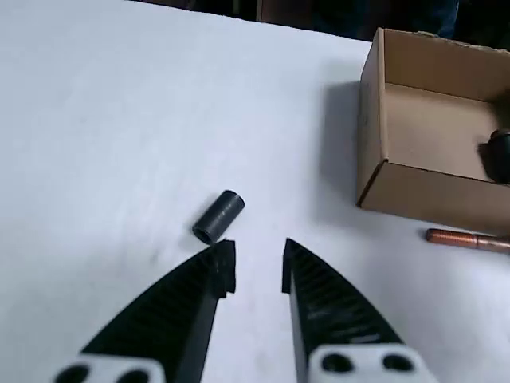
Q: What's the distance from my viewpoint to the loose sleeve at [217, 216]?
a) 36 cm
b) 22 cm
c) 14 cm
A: b)
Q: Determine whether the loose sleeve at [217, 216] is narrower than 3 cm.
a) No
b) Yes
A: b)
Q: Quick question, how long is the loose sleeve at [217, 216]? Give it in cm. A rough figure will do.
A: 4 cm
